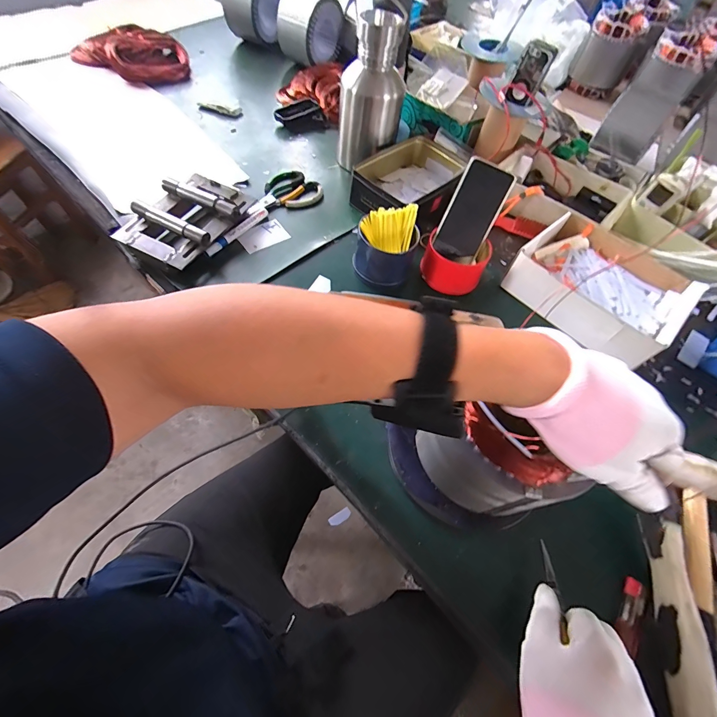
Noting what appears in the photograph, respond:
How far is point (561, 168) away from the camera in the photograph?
0.759m

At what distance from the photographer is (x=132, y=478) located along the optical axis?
1120 millimetres

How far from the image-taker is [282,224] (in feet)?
2.140

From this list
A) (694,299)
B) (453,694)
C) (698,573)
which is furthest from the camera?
(694,299)

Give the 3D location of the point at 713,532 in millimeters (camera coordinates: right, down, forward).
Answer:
(428, 210, 419)

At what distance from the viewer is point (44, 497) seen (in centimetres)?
18.3

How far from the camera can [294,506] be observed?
2.172 ft

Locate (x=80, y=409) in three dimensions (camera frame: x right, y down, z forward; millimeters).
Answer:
(-140, 26, 176)

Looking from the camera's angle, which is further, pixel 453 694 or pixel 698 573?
pixel 453 694

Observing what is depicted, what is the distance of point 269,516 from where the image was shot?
24.44 inches

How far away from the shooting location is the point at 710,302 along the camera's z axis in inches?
24.50

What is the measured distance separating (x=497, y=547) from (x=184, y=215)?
707 mm

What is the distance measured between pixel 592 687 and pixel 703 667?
159 millimetres

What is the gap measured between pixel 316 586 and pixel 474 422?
3.118 ft

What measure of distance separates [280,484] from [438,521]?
0.360m

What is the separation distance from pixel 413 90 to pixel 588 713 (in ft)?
3.636

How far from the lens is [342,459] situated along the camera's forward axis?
43.3 cm

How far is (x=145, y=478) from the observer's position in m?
1.132

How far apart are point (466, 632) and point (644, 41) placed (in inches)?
59.61

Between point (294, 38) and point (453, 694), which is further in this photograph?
point (294, 38)

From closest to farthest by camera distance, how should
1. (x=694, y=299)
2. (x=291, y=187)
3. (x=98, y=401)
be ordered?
(x=98, y=401) < (x=694, y=299) < (x=291, y=187)

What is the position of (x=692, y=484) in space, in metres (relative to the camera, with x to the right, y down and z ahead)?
(0.410, 0.154, 0.426)
